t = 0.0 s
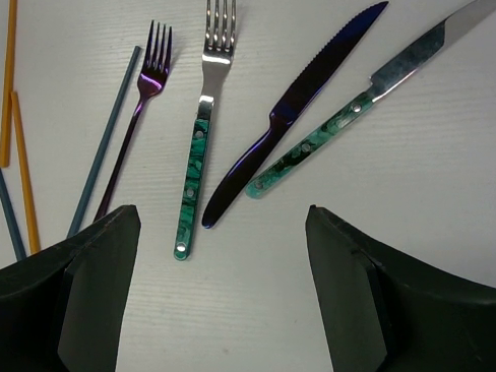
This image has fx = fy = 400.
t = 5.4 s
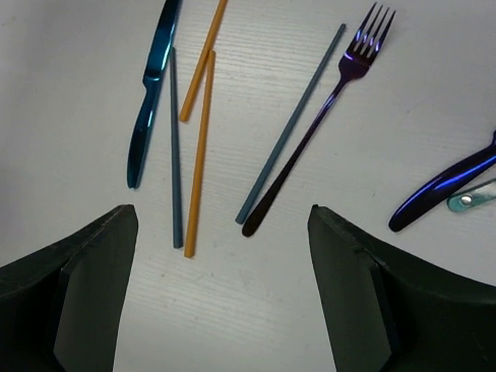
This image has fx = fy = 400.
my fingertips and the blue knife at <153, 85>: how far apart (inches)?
Approximately 10.1 in
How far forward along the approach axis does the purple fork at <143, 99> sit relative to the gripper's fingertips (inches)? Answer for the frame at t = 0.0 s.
Approximately 6.7 in
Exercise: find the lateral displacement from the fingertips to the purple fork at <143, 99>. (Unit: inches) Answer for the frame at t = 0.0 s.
2.5 in left
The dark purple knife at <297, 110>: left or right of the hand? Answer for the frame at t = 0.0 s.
Right
